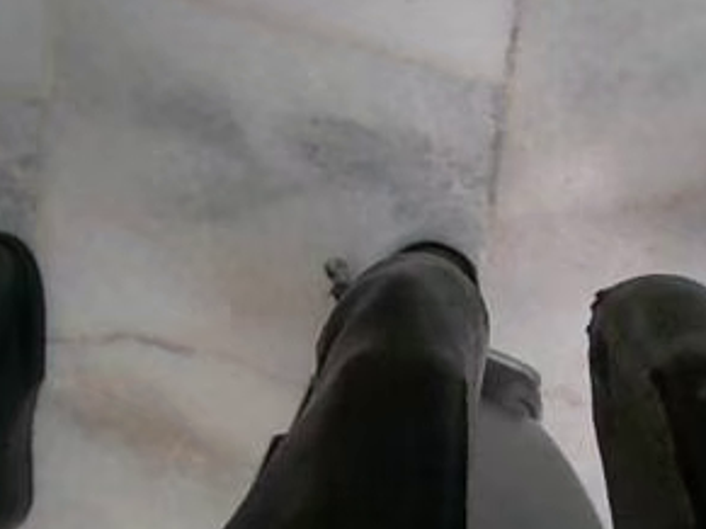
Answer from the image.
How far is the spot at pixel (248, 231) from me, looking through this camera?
0.647 m from the camera.

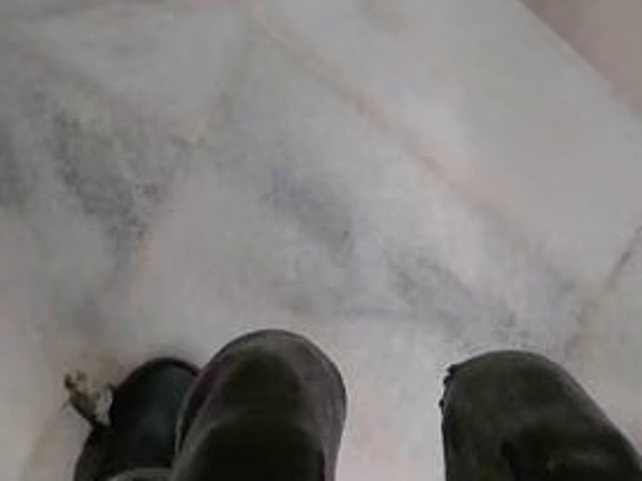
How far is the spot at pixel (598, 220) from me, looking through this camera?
0.649 m from the camera.

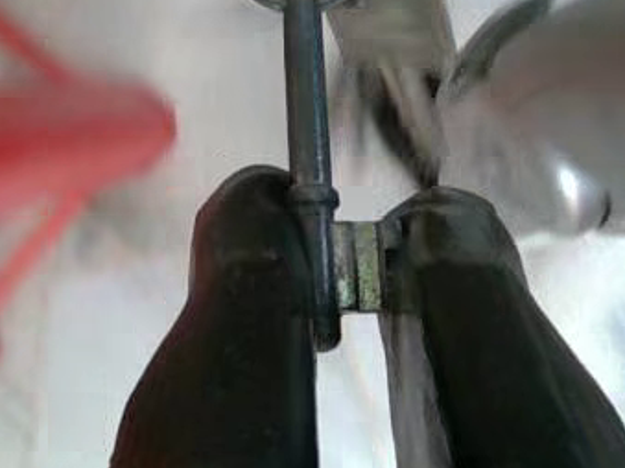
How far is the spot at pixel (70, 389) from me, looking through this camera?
0.745 m from the camera.

